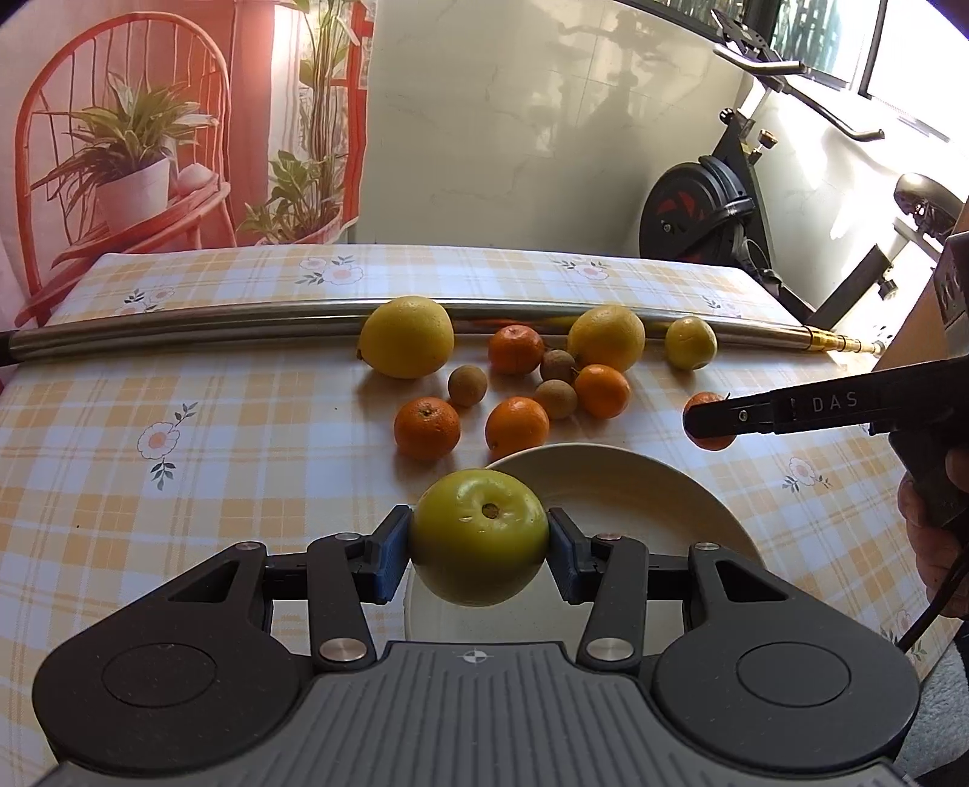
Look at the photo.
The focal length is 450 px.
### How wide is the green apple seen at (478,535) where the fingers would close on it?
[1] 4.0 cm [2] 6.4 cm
1

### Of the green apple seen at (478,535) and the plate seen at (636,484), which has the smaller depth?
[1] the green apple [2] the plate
1

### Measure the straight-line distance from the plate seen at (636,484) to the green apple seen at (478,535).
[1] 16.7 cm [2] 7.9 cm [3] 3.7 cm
1

